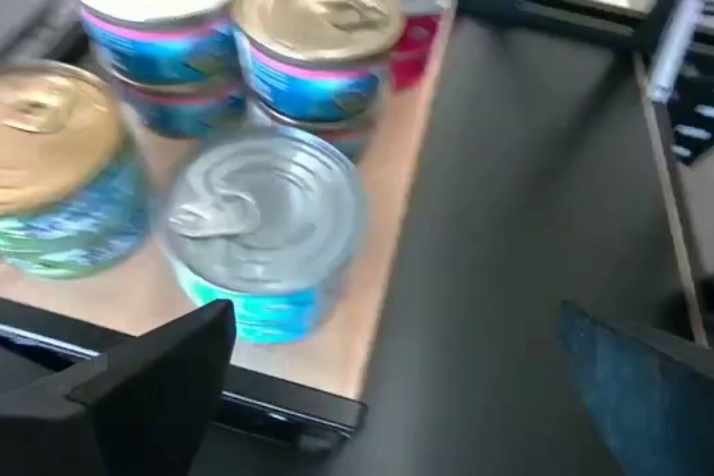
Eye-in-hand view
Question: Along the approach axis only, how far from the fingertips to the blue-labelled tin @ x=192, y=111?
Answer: I'd say 17.1 cm.

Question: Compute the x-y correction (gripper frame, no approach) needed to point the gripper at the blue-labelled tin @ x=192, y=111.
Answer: It's 11.1 cm left and 4.2 cm up.

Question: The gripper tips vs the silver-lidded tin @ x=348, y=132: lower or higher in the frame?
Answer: The gripper tips are lower in the frame.

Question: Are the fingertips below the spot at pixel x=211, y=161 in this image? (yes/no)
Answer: Yes.

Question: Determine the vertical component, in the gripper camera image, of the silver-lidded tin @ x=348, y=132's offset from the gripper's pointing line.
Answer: About 3.0 cm up.

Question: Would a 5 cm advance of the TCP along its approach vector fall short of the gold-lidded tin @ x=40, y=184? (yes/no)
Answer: Yes

